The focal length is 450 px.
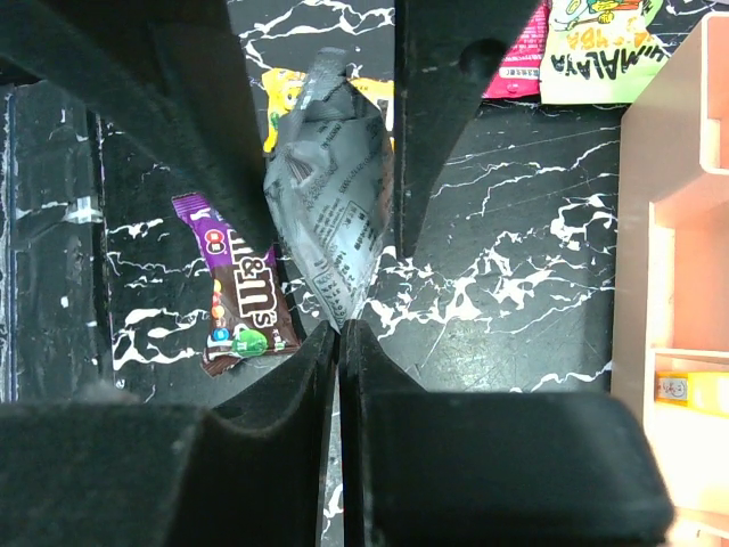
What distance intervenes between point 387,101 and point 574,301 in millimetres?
176

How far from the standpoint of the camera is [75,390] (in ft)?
1.01

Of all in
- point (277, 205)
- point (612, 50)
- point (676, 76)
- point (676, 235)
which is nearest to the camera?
point (277, 205)

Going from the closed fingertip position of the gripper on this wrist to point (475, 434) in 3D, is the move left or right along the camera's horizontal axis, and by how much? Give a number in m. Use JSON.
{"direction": "right", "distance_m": 0.016}

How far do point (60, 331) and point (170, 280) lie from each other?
0.289 ft

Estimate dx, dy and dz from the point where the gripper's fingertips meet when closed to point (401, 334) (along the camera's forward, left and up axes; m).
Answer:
(0.140, -0.031, -0.020)

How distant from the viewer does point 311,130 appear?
0.12 meters

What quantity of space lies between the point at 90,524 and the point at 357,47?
0.36 m

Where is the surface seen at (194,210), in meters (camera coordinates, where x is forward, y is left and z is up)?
(0.306, 0.117, 0.046)

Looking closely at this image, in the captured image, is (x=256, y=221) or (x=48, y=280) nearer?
(x=256, y=221)

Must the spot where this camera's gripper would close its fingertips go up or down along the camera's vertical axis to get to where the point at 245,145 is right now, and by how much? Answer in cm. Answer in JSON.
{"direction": "up", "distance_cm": 5.4}

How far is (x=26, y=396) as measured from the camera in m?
0.31

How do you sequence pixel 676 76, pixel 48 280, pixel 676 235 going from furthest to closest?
pixel 48 280, pixel 676 235, pixel 676 76

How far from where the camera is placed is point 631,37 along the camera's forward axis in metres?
0.29

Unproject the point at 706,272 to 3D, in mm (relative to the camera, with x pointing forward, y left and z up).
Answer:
(239, -184, 3)

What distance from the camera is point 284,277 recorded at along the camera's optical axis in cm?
30.5

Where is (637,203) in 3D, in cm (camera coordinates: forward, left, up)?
(26.3, -16.1, 4.4)

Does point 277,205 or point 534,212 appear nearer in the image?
point 277,205

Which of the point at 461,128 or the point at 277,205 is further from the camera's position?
the point at 277,205

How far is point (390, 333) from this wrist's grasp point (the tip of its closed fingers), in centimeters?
14.4

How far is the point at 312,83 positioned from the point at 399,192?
0.135ft

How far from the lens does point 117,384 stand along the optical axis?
0.995 feet

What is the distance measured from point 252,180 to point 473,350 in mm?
197

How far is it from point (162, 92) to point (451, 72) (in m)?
0.05

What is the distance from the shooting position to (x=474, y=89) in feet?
0.26

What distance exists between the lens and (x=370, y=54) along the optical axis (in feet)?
1.09

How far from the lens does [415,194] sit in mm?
113
